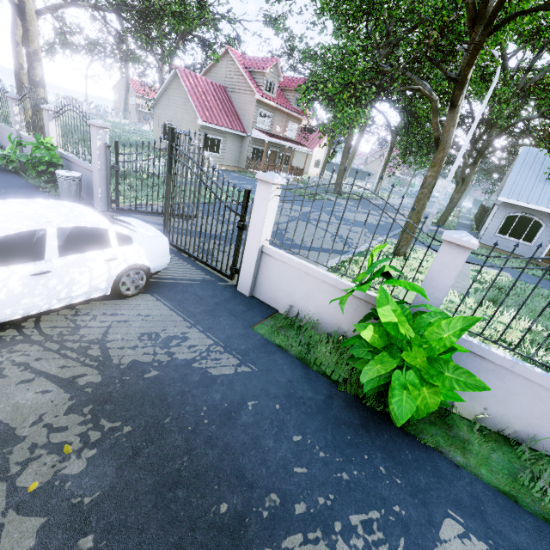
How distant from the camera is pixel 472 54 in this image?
7883 millimetres

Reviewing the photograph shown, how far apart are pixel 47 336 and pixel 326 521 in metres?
4.17

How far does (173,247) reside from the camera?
741 cm

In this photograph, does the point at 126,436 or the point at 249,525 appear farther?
the point at 126,436

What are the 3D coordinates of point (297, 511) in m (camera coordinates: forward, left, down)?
(2.66, -0.22, 2.29)

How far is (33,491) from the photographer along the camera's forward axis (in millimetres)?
2354

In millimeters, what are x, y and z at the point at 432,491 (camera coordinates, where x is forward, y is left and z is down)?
(3137, -1799, 2465)

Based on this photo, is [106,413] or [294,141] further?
[294,141]

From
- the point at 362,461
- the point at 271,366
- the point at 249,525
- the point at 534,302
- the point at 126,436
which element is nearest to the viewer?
the point at 249,525

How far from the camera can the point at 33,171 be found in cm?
869

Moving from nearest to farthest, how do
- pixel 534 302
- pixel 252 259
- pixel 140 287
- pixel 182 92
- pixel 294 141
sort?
pixel 140 287
pixel 252 259
pixel 534 302
pixel 182 92
pixel 294 141

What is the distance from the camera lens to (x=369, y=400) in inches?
158

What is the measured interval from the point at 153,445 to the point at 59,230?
4506 mm

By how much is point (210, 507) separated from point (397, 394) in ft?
6.76

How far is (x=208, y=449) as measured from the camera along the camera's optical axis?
2.99 meters

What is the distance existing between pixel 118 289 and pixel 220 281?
2195 mm

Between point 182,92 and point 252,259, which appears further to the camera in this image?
point 182,92

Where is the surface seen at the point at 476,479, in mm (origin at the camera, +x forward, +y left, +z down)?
(3393, -2486, 2518)

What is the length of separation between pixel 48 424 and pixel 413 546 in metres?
3.83

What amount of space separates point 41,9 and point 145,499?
73.3 feet

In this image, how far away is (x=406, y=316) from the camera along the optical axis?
288cm

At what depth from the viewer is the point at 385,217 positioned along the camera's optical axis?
22.0 metres

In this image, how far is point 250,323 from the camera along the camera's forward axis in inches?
205
